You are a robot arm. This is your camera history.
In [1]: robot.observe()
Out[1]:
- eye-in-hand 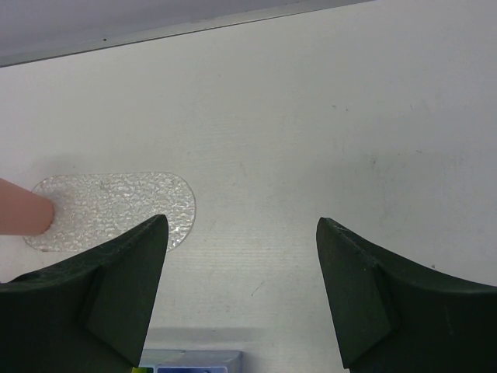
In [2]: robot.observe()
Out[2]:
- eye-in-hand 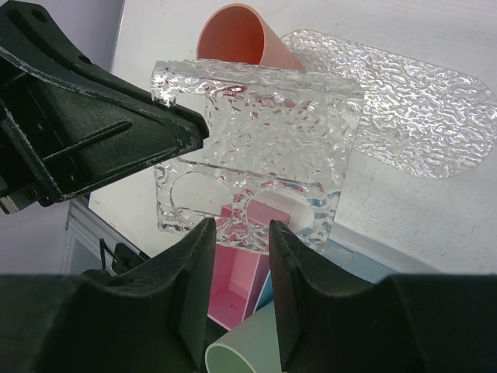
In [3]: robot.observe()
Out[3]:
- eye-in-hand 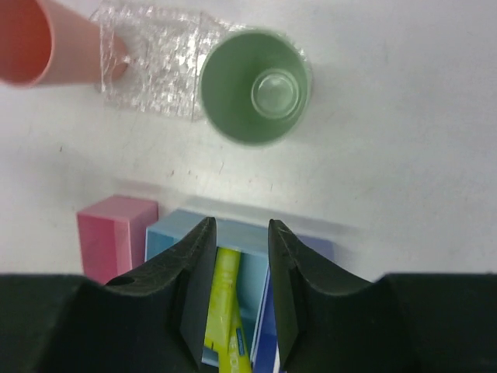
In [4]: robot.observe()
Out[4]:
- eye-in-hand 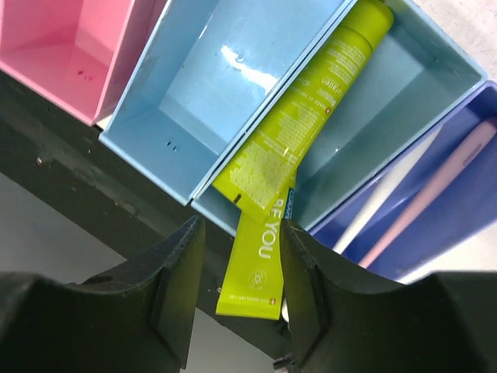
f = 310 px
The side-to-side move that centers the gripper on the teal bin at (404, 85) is eleven centimetres to the right.
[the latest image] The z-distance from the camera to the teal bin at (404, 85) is twenty-one centimetres.
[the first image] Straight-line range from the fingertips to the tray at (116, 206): thirty-five centimetres.
